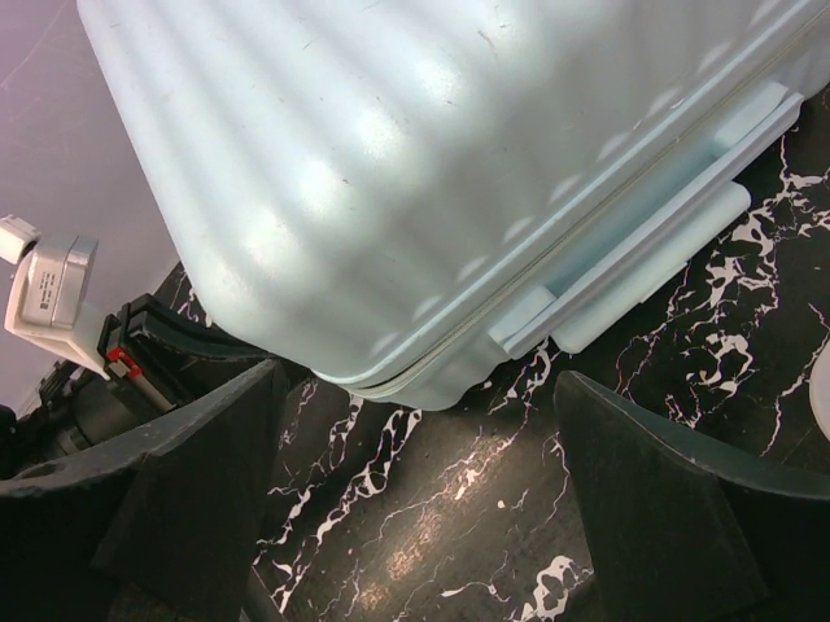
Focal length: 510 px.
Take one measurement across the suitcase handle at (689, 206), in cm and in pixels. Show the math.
Physical size ≈ 22.7 cm
Edges: (519, 356), (799, 110)
Size in the image = √((799 - 519)² + (356 - 110)²) = 373 px
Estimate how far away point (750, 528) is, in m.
0.060
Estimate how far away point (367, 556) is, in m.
0.404
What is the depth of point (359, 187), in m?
0.198
